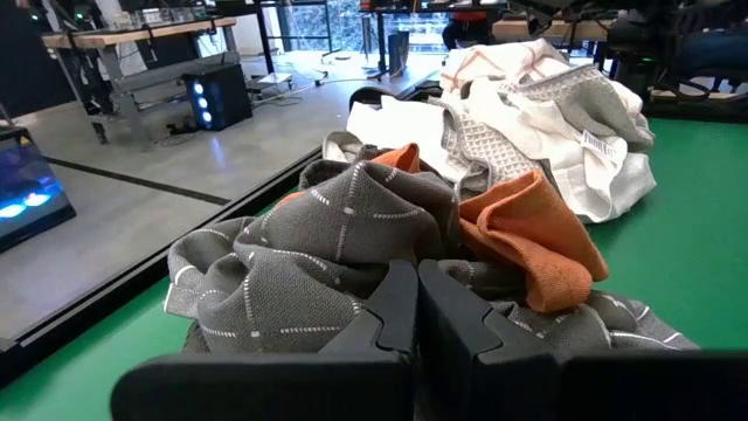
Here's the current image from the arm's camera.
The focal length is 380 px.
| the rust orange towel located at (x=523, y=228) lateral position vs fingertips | right 4.0cm |
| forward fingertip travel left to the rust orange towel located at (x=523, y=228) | 2.3cm |
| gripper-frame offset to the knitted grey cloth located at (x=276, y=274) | left 3.8cm, then up 0.4cm, then back 0.4cm |
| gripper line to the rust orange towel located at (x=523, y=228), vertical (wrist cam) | up 0.7cm |
